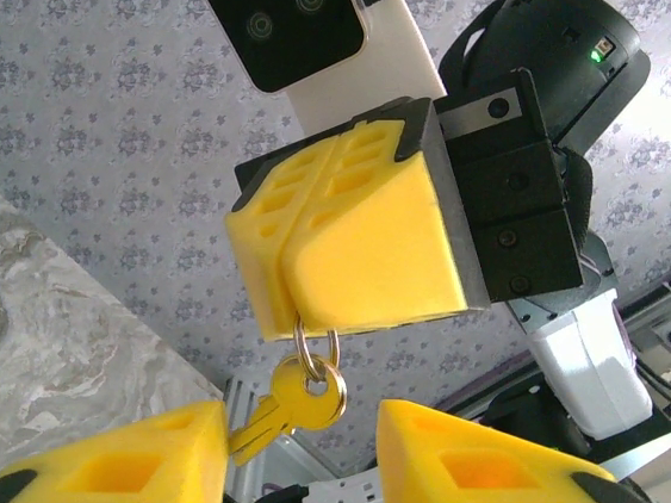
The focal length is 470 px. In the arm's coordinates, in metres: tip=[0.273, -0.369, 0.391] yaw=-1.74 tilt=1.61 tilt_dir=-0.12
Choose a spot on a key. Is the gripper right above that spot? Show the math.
Key: pixel (291, 407)
Spot straight below the gripper: (302, 425)
Error right in the image ≈ -0.004 m
Error up in the image ≈ 0.001 m
Image right, in the arm's axes = (cos(yaw), sin(yaw)) = (cos(-1.74), sin(-1.74)) = (-0.168, -0.986)
Image up, in the arm's axes = (-sin(yaw), cos(yaw)) = (0.986, -0.168)
Move = error right · image right + error up · image up = -0.004 · (-0.168, -0.986) + 0.001 · (0.986, -0.168) = (0.002, 0.004) m
New position = tip + move = (0.273, -0.369) + (0.002, 0.004) = (0.275, -0.365) m
Length of the move = √(0.002² + 0.004²) = 0.004 m
Lined up (within 0.02 m)? 0.004 < 0.02, so yes
